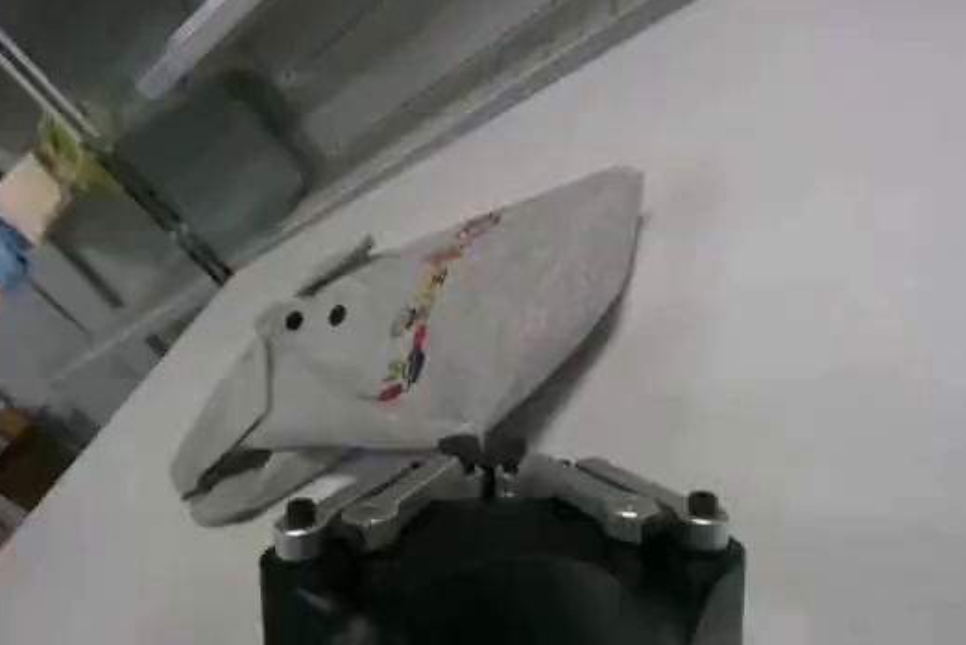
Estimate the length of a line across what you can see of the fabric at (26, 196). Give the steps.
True span ~ 14.7 cm
Endpoints: (5, 175), (52, 222)
Span in pixels = sqrt((52 - 5)**2 + (222 - 175)**2) = 66 px
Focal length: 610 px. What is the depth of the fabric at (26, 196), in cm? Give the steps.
Depth = focal length * true span / span in pixels = 610 * 14.7 / 66 = 135.9 cm
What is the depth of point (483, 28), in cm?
126.3
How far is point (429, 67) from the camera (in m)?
1.335
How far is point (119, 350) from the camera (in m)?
1.560
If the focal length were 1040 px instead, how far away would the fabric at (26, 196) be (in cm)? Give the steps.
Depth = focal length * true span / span in pixels = 1040 * 14.7 / 66 = 231.6 cm
